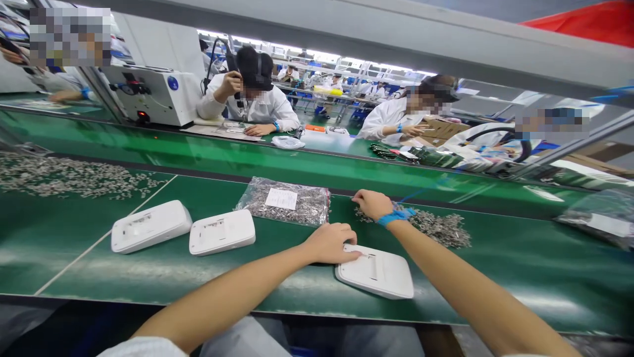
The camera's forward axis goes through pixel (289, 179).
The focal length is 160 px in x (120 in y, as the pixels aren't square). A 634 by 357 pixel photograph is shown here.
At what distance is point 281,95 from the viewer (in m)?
0.912

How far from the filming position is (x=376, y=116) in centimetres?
106.4

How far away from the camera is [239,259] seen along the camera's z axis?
31.7 cm

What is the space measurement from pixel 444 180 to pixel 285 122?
1163mm

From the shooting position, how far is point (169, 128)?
77.5 centimetres

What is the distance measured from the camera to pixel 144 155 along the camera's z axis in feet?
2.898

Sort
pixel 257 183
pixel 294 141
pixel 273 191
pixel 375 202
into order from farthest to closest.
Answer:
pixel 294 141, pixel 257 183, pixel 273 191, pixel 375 202

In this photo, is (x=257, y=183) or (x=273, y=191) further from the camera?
(x=257, y=183)

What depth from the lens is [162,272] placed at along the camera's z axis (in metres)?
0.279

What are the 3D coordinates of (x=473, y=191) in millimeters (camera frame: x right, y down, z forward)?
(1191, 105, 1009)

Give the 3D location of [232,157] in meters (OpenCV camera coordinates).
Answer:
(-0.389, -0.191, 1.053)

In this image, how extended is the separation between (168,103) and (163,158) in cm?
43.2

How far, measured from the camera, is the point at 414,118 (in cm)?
110.9

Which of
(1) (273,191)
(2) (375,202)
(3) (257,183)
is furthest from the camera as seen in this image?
(3) (257,183)

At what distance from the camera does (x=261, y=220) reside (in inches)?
15.63

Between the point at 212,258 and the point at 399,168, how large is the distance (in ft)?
4.120

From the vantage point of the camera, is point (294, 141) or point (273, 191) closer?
point (273, 191)

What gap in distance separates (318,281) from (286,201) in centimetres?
22.8

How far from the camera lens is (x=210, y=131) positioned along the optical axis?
817mm

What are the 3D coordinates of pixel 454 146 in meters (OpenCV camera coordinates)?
(1.050, -0.278, 0.997)

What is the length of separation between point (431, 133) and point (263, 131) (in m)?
3.425

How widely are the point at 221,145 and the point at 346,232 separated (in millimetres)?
1007
